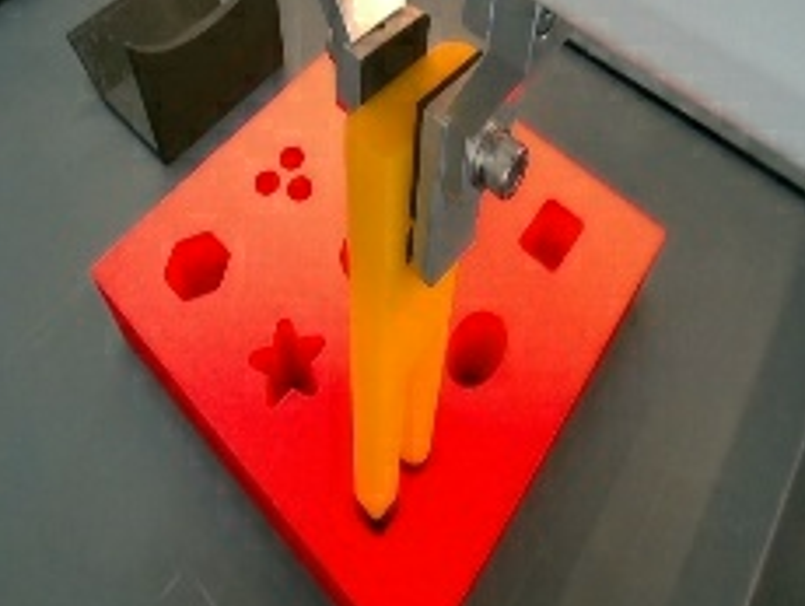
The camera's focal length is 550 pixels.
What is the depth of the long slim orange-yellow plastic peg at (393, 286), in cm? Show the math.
True size ≈ 14.2 cm
Edges: (373, 516), (413, 63)
Apparent size = √((413 − 373)² + (516 − 63)²) = 455 px
Depth = focal length × true size ÷ apparent size = 550 × 14.2 ÷ 455 = 17.2 cm
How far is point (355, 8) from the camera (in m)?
0.124
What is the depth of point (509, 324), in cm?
28.1
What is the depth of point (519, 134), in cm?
34.3
